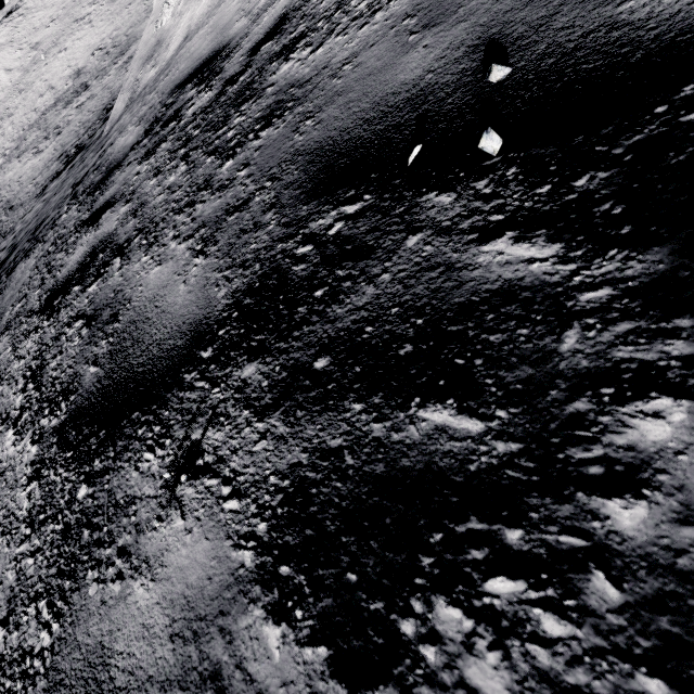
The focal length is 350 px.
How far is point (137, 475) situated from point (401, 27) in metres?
2.22

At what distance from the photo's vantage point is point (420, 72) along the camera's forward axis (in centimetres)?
136

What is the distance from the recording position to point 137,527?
106 cm

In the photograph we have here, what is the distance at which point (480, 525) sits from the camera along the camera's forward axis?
1.87ft

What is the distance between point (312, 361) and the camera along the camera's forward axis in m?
0.97

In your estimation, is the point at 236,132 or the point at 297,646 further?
the point at 236,132

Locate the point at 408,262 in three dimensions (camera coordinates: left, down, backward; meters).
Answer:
(-0.17, -0.23, -0.95)

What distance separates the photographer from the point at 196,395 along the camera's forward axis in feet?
3.94

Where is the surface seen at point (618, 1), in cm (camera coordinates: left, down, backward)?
(-75, -96, -96)

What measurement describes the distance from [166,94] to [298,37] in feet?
9.02

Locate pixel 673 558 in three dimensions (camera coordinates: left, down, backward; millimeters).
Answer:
(-404, 262, -428)

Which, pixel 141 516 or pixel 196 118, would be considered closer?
pixel 141 516

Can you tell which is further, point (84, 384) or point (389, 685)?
point (84, 384)

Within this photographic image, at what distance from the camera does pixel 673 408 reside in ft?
1.65

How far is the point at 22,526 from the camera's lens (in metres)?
1.47

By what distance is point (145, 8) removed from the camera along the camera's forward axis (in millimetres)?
32656

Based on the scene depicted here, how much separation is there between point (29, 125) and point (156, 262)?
56.8 m

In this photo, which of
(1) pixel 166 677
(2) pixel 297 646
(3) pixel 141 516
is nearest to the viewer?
(2) pixel 297 646

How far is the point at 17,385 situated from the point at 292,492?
2.75m

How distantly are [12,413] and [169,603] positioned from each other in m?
2.22

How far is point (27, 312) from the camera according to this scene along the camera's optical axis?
11.1 feet

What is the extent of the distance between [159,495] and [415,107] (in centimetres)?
158

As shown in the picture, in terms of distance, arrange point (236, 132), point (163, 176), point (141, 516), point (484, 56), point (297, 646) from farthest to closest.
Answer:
point (163, 176) → point (236, 132) → point (484, 56) → point (141, 516) → point (297, 646)
